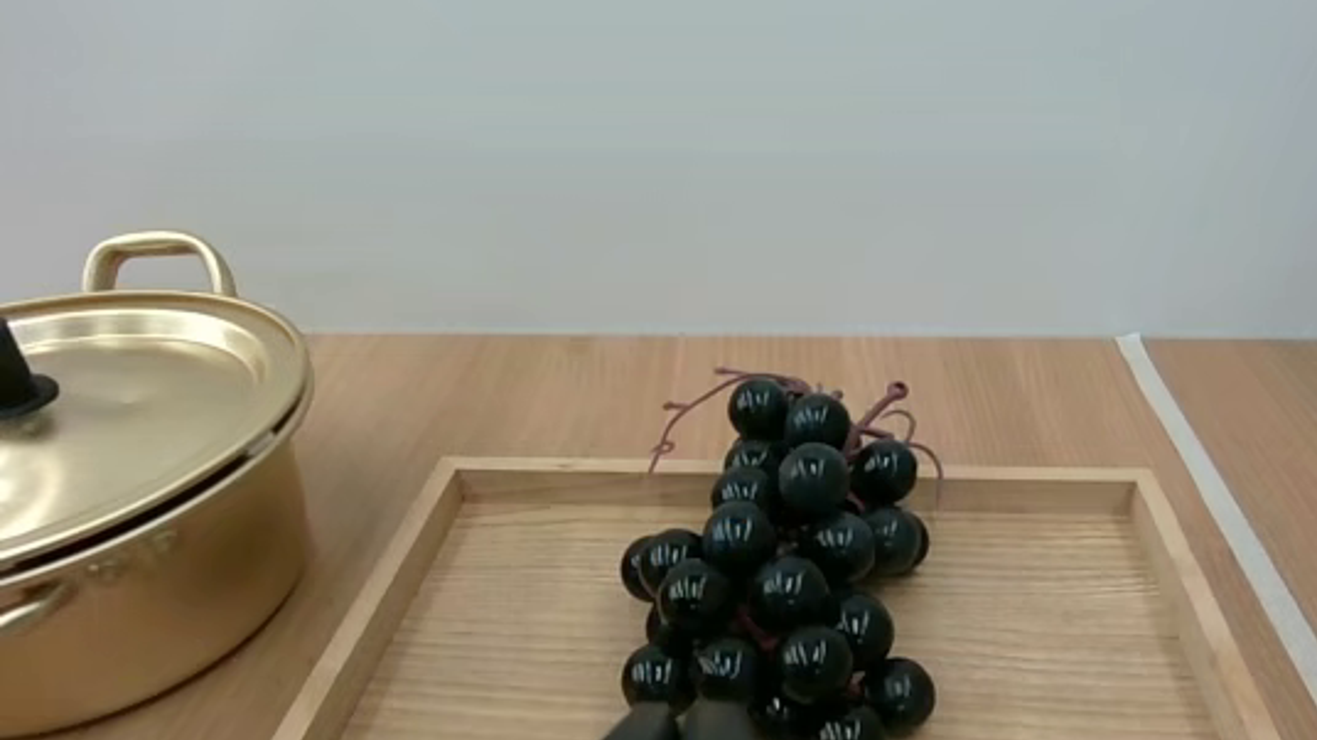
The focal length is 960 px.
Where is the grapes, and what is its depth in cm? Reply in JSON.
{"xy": [785, 578], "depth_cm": 25.0}
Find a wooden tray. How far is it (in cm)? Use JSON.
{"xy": [1082, 701], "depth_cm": 27.3}
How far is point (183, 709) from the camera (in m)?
0.283
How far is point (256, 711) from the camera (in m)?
0.282
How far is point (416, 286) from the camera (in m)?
0.469
